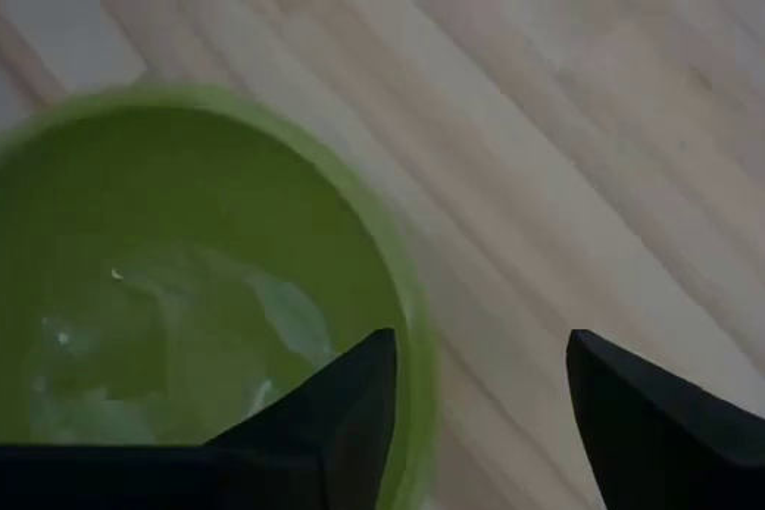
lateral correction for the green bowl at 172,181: left: 108 mm
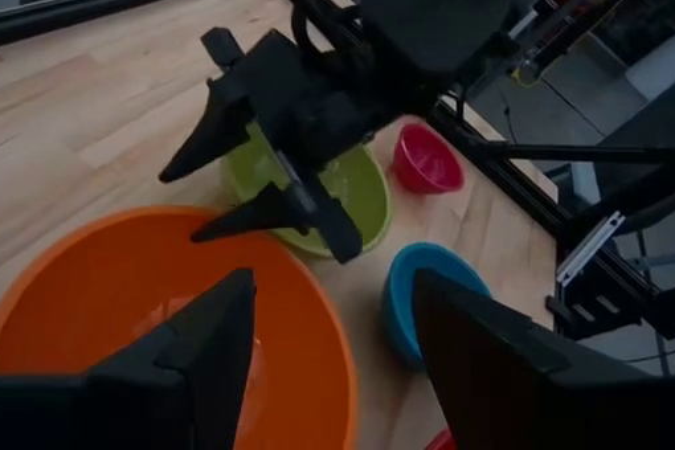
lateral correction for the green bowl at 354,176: right: 48 mm
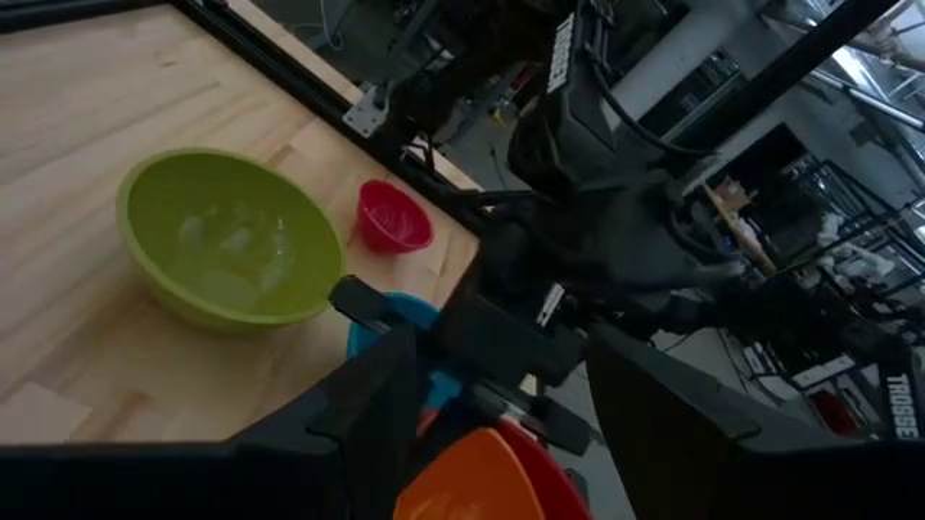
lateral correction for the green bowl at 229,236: left: 248 mm
